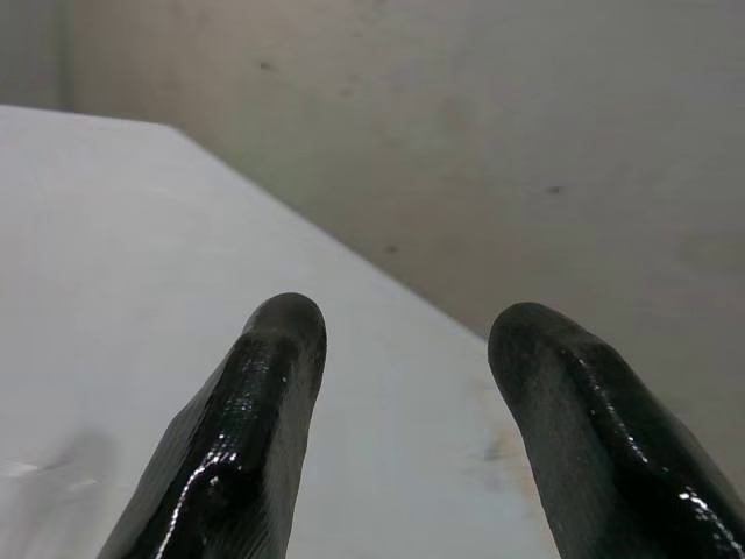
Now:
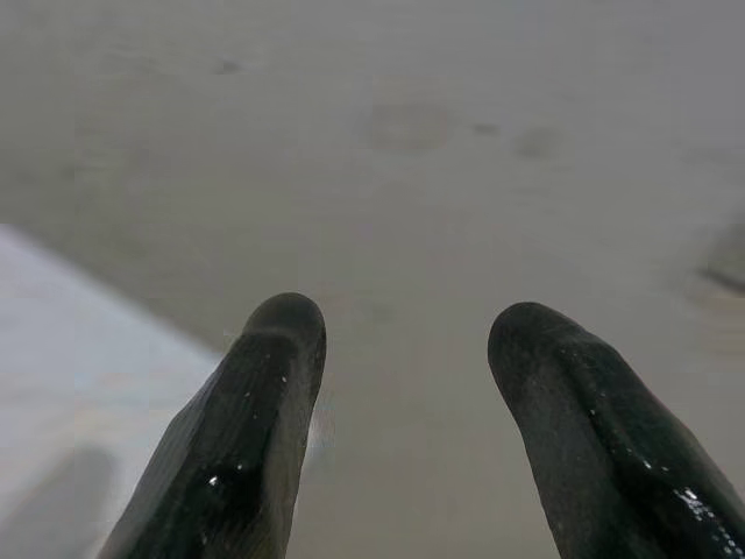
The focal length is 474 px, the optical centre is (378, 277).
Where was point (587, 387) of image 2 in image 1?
on the gripper
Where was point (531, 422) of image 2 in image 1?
on the gripper
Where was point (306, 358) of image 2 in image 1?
on the gripper
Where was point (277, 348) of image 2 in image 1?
on the gripper
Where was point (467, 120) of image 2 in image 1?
out of view
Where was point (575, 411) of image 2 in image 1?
on the gripper
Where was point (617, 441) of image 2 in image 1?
on the gripper
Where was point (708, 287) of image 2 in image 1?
out of view
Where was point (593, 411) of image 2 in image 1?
on the gripper
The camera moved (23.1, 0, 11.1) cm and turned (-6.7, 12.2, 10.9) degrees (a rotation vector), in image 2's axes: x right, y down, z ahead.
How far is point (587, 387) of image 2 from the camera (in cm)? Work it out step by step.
In image 1: it moves with the camera, so can't triangulate
Estimated depth ≈ 6.8 cm
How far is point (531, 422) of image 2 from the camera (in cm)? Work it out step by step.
In image 1: it moves with the camera, so can't triangulate
Estimated depth ≈ 8.4 cm
